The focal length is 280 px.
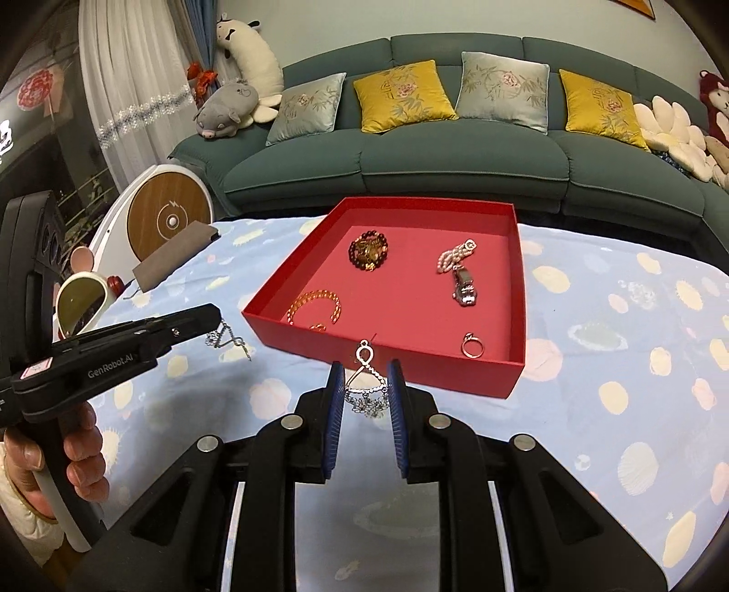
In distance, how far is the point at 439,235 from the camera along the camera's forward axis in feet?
1.204

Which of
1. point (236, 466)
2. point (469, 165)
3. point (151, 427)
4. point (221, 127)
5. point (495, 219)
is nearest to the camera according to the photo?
point (236, 466)

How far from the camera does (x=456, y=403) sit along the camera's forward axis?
0.197m

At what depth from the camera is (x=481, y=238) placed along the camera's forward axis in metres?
0.346

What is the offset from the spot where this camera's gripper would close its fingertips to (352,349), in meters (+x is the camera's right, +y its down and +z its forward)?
(-0.011, 0.005, 0.082)

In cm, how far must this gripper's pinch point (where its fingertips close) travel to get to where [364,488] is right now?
10.4

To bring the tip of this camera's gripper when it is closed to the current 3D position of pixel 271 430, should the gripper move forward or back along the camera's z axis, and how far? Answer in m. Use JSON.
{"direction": "back", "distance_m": 0.056}

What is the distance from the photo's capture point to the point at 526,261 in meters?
0.298

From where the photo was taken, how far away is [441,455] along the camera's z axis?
0.068 meters

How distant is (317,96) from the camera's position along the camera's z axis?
1132 mm

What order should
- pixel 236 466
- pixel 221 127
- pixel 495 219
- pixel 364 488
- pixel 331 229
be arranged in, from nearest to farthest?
pixel 236 466 → pixel 364 488 → pixel 495 219 → pixel 331 229 → pixel 221 127

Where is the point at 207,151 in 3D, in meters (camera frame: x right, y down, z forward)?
(-0.768, -0.701, 1.079)

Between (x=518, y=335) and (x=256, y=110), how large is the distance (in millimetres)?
1658

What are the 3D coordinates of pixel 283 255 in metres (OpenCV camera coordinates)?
(-0.122, -0.060, 0.405)

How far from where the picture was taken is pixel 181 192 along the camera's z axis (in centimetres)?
99.3

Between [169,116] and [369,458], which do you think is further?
[169,116]

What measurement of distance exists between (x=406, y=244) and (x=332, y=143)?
858mm

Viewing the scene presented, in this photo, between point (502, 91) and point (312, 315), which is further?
point (502, 91)

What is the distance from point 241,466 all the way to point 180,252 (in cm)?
56.9

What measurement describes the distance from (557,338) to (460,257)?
5.80 inches

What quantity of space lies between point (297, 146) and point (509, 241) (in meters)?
1.059

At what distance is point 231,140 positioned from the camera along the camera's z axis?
1154 millimetres

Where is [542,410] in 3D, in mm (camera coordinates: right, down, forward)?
(138, 90, 173)

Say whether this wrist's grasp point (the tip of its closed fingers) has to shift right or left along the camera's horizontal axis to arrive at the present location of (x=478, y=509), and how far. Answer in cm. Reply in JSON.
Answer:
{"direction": "right", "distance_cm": 2.3}

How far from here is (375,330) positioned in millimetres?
269

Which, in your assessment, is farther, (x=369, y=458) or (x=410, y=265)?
(x=410, y=265)

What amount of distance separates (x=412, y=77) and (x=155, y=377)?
1395 mm
